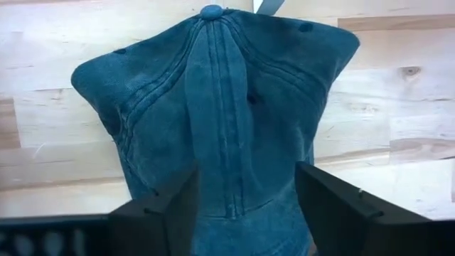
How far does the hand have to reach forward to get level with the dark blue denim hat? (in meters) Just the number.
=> 0.060
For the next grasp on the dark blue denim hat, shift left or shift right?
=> left
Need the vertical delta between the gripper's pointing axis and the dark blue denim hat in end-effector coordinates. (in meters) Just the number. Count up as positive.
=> 0.023
